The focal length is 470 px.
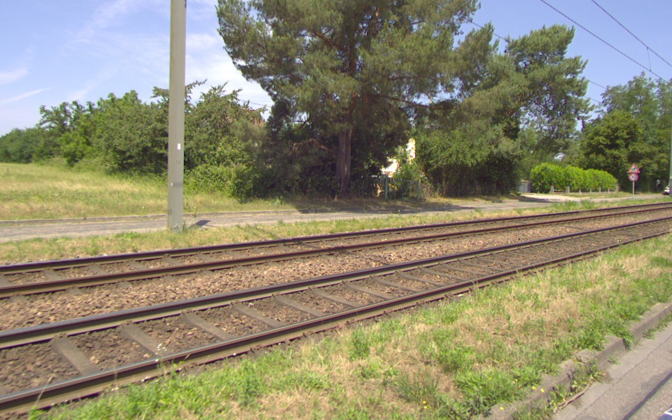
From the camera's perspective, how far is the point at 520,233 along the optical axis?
1529 centimetres

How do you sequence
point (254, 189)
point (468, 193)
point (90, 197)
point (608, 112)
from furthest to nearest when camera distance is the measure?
point (608, 112) > point (468, 193) > point (254, 189) > point (90, 197)

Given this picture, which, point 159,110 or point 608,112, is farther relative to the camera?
point 608,112

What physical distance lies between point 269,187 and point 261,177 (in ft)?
3.48

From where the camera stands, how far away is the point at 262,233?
40.7 feet

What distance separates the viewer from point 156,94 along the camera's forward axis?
33803 mm

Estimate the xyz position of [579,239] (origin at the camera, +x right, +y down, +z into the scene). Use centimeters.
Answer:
(723, 82, 1491)

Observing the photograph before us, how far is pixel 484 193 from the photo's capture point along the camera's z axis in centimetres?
3771

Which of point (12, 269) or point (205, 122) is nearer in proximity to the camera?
point (12, 269)

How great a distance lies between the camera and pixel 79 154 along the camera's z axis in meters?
55.6

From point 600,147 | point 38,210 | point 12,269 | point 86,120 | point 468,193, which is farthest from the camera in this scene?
point 600,147

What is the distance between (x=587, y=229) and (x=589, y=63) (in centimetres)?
2036

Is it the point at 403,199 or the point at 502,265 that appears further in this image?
the point at 403,199

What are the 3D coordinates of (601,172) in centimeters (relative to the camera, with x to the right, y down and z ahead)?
(2949, -410, 5542)

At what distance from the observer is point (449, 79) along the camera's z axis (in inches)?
805

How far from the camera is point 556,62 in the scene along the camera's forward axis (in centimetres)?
3679

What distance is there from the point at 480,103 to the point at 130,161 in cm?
3018

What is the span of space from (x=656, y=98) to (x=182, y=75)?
73.7 metres

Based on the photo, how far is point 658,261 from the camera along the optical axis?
344 inches

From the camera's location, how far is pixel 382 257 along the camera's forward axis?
993 centimetres

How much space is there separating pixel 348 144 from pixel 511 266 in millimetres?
16562

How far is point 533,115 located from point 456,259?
28.0 meters

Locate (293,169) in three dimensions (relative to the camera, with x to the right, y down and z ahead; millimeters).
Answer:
(-2109, -1911, 22989)
